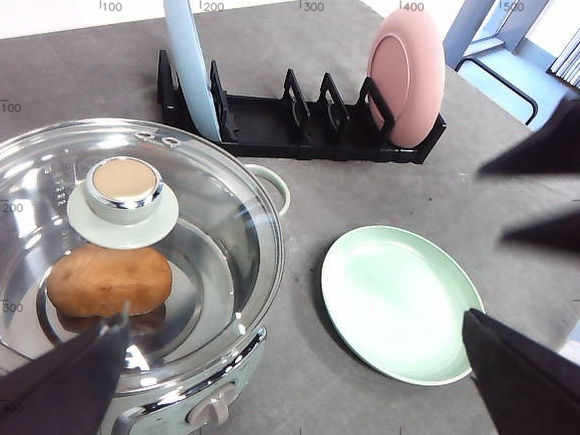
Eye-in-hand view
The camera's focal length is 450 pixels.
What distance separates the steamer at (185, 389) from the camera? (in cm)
~29.6cm
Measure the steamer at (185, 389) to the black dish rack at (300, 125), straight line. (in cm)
~44.1cm
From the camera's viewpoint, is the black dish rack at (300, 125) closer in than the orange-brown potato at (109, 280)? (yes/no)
no
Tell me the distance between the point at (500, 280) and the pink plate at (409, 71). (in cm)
~31.0cm
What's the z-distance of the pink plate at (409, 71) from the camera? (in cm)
~60.1cm
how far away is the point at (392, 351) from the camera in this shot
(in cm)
~49.3cm
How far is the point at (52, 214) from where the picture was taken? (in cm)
~40.1cm
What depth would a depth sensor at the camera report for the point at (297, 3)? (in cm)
~101.1cm
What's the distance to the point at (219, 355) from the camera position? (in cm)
~30.8cm
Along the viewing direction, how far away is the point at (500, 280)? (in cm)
~61.2cm
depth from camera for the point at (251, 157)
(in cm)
~64.0cm
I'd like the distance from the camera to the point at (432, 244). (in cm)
~58.2cm
